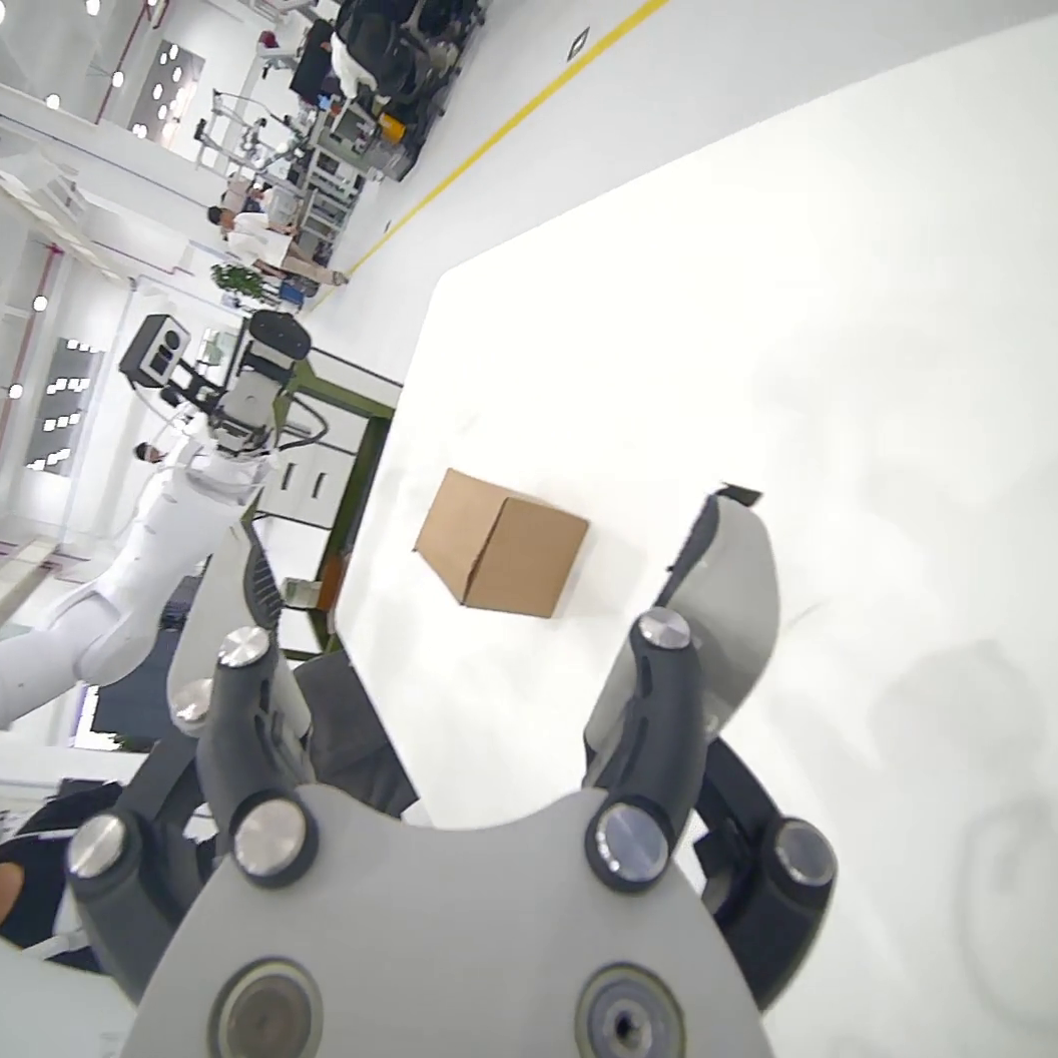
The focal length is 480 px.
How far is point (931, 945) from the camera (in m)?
0.144
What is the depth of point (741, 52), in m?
1.117
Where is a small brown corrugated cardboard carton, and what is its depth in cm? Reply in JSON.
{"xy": [502, 549], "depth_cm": 32.1}
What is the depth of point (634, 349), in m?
0.352
